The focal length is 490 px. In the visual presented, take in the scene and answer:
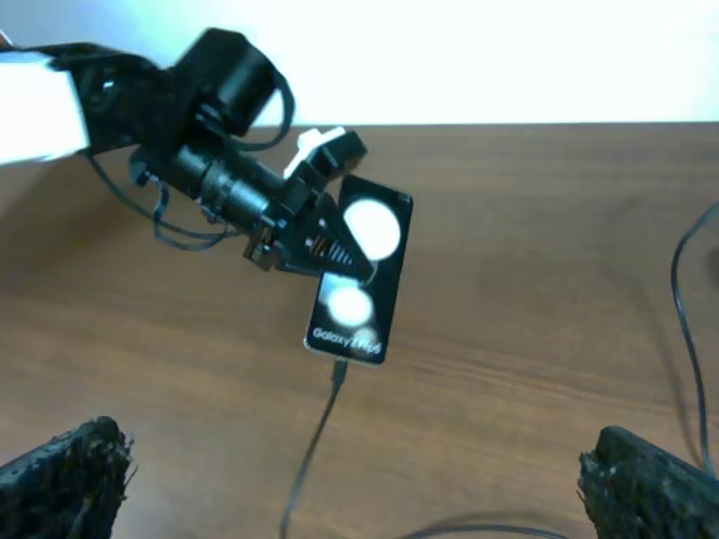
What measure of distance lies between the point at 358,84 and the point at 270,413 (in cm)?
51.2

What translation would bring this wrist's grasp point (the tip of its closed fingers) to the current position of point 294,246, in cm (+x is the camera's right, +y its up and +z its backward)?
(-4.9, 5.2, -27.4)

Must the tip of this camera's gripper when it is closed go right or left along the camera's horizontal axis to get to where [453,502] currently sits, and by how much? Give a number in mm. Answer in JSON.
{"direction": "right", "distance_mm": 82}

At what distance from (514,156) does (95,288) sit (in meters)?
0.646

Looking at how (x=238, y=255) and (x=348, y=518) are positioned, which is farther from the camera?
(x=238, y=255)

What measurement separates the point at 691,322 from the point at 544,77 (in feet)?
1.220

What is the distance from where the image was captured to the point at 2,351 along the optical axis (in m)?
0.692

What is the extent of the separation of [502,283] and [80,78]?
442 millimetres

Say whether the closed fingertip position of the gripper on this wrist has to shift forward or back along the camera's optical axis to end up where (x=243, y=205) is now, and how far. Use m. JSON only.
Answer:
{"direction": "forward", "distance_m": 0.258}

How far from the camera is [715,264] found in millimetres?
504

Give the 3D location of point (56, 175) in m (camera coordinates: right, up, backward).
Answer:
(-0.617, 0.190, -0.982)

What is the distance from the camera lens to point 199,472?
0.500m

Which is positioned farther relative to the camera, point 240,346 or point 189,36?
point 189,36

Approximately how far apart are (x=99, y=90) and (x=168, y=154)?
2.27 inches

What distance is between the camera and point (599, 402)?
17.52 inches

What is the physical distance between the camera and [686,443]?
1.330ft

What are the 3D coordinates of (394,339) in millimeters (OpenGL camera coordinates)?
(39, -78, -543)

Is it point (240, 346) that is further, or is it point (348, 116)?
point (348, 116)

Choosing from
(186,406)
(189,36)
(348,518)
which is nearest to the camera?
(348,518)

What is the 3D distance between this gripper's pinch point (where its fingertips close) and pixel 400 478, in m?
0.388

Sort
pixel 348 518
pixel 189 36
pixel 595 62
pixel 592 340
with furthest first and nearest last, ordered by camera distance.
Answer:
pixel 189 36 → pixel 595 62 → pixel 592 340 → pixel 348 518

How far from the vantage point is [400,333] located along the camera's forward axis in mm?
546

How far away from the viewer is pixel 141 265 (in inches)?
28.96

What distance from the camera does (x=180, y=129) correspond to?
1.099ft

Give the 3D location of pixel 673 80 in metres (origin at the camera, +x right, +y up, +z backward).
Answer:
(0.396, 0.239, -0.606)

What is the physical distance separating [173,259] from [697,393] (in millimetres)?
663

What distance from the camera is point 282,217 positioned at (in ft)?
1.162
